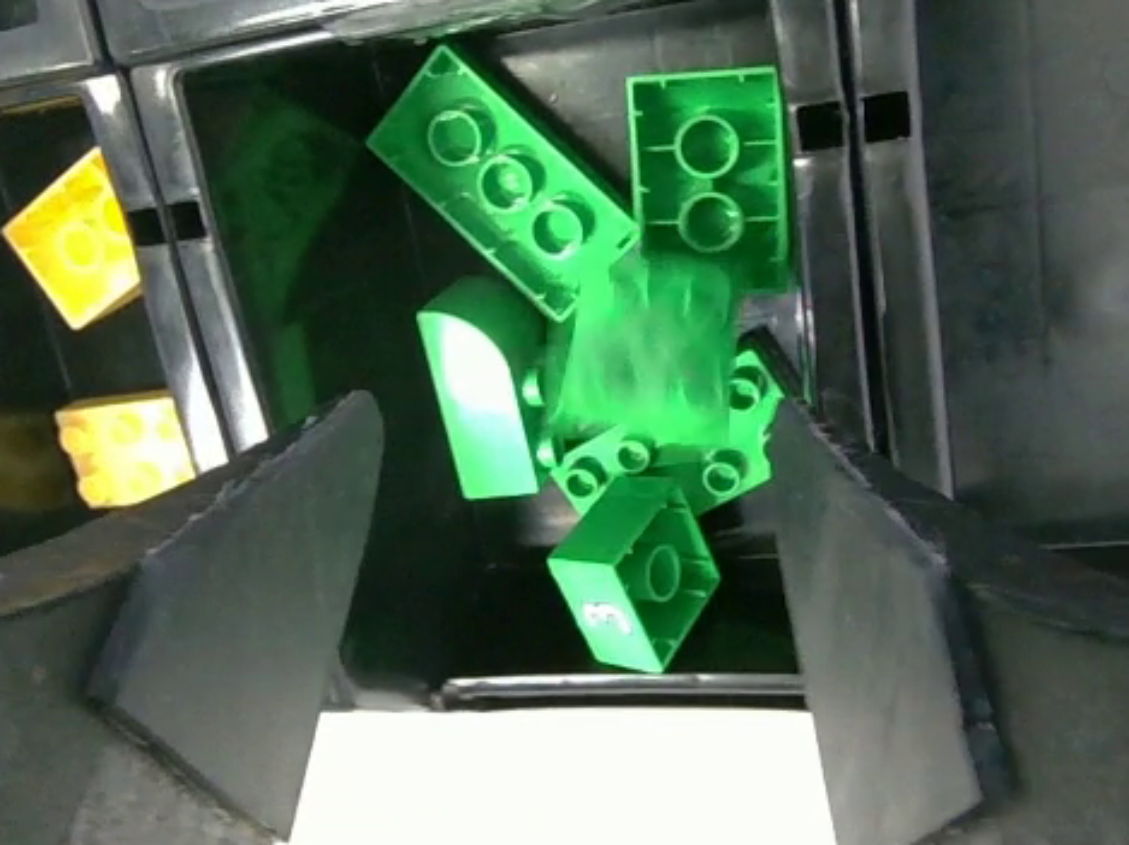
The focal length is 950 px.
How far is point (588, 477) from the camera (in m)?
0.234
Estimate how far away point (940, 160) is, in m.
0.211
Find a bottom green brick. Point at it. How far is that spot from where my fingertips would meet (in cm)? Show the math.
Where the fingertips would meet: pixel (570, 419), depth ≈ 14.9 cm
Bottom green brick: pixel (636, 571), depth ≈ 21.6 cm
Forward = object depth − fingertip depth = 21.6 − 14.9 = 6.7 cm
Right of the fingertips ≈ 1.3 cm
Down from the fingertips ≈ 4.3 cm
Straight-line distance = √(forward² + right² + down²) = √(6.7² + 1.3² + 4.3²) = 8.1 cm
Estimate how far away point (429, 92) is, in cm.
21.7
